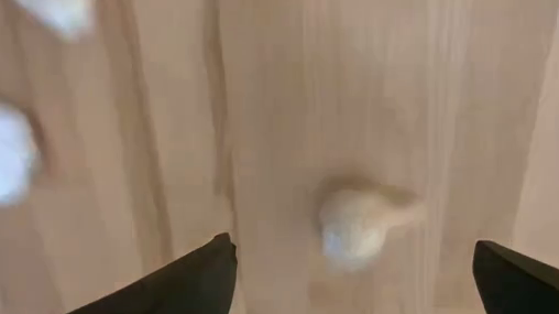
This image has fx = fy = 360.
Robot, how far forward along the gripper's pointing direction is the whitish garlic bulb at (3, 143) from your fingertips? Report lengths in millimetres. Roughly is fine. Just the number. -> 95
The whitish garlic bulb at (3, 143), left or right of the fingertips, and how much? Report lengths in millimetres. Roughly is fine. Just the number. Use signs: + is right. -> -189
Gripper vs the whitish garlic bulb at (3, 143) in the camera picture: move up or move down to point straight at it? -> up
